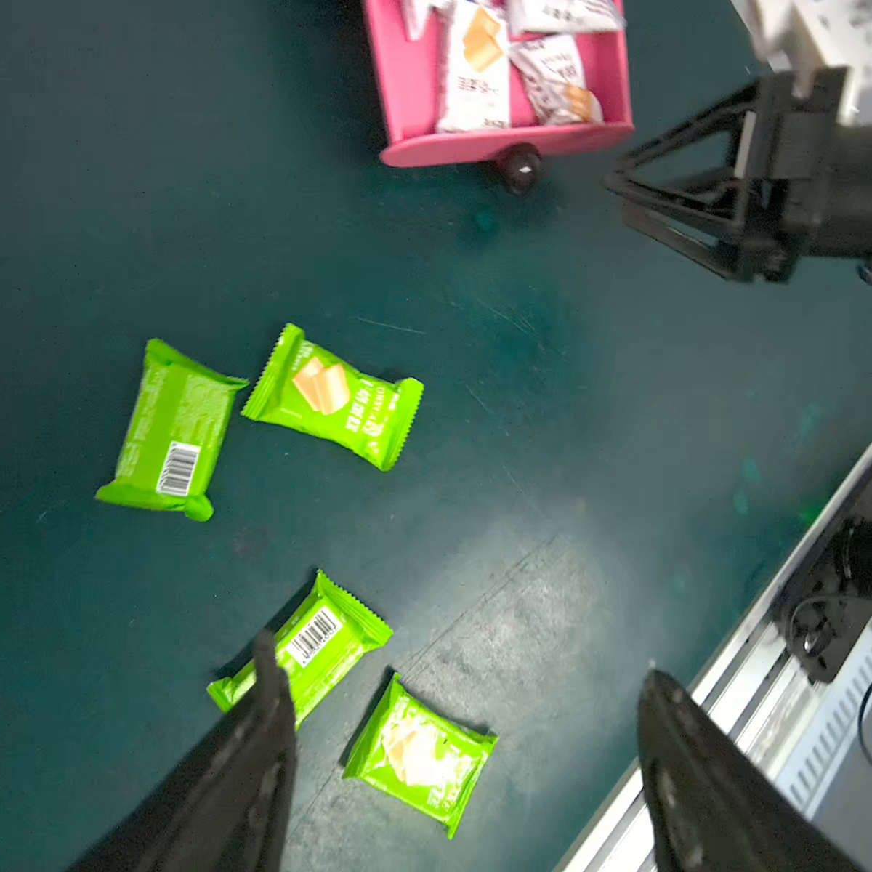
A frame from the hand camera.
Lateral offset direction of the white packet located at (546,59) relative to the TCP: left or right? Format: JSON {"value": "right"}
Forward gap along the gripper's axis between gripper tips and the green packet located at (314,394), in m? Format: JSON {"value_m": 0.188}
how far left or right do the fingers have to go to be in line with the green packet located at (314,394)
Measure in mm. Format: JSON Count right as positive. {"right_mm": -86}
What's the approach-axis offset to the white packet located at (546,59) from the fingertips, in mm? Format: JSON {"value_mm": 308}
